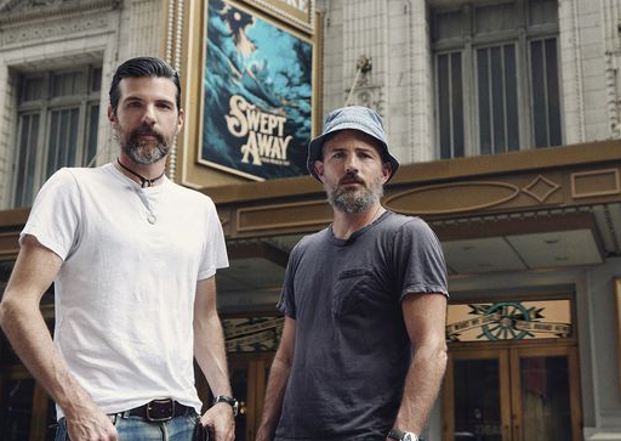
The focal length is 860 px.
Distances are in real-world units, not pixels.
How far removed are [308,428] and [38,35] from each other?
16601 mm

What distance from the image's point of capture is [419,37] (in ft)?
48.4

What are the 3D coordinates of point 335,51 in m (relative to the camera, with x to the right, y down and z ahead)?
(0.45, -2.98, 15.34)

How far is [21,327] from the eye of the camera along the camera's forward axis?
2.40 meters

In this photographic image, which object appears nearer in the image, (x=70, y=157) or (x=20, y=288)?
(x=20, y=288)

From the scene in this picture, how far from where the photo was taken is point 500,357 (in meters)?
13.2

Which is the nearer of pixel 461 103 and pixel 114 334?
pixel 114 334

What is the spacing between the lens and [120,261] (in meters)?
2.63

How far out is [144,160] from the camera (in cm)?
279

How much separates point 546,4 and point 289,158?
5.15 m

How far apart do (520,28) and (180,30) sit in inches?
226

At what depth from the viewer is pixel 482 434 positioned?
1316 centimetres

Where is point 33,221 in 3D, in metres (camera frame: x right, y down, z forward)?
(-0.79, 0.00, 2.54)

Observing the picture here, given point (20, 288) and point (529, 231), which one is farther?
point (529, 231)

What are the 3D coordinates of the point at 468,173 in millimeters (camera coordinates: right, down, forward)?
(1959, -586, 10572)

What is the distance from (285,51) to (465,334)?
5429mm

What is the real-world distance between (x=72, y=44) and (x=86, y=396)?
1601cm

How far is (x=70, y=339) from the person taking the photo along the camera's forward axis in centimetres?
255

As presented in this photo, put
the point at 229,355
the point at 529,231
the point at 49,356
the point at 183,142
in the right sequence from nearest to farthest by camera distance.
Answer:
the point at 49,356, the point at 529,231, the point at 183,142, the point at 229,355

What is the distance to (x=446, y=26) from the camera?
15.2 metres

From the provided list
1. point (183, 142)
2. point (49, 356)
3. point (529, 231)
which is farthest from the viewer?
point (183, 142)

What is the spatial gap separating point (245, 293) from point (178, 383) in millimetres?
12305

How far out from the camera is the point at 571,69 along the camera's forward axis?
13578 mm
